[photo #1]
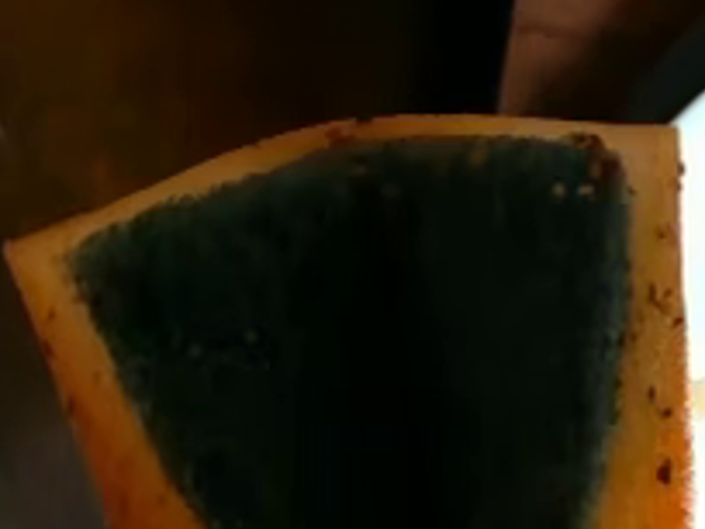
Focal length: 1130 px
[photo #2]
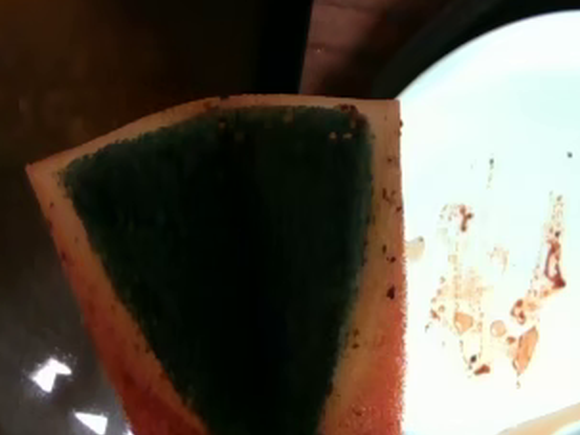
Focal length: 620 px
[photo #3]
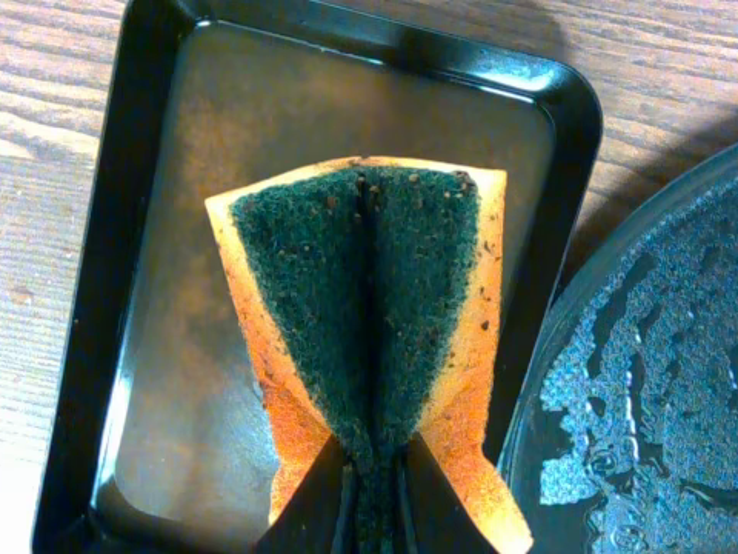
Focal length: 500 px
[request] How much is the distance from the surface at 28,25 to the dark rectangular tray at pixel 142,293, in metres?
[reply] 0.133
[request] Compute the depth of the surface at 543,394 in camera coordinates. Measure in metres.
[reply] 0.235
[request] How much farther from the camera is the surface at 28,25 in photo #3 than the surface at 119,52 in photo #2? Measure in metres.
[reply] 0.034
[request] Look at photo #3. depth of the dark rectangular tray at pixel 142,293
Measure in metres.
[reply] 0.239
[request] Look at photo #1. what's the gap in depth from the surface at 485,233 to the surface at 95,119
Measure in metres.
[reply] 0.111
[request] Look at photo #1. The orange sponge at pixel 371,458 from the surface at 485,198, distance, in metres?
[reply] 0.024
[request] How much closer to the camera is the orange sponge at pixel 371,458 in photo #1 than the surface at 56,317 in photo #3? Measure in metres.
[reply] 0.158
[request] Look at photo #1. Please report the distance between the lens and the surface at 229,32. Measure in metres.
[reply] 0.204
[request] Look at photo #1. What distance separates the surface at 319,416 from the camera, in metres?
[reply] 0.091
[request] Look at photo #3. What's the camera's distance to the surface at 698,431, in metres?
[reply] 0.236
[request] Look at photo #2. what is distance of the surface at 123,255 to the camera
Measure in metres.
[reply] 0.087
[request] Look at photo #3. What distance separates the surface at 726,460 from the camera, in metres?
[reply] 0.237
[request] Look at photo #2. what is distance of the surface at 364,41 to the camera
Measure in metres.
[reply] 0.215
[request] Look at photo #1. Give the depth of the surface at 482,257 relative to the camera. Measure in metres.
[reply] 0.093
